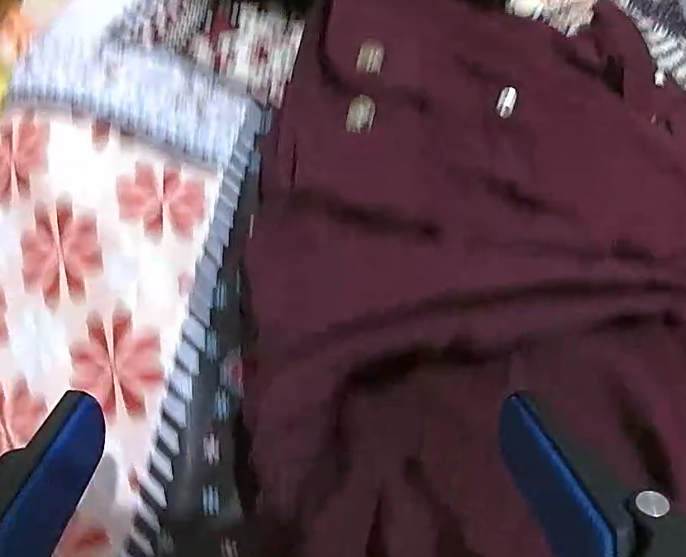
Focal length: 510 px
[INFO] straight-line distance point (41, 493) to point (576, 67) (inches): 16
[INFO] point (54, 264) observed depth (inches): 7
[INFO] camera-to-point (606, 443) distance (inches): 7
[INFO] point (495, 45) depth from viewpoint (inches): 11
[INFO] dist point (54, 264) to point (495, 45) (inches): 11
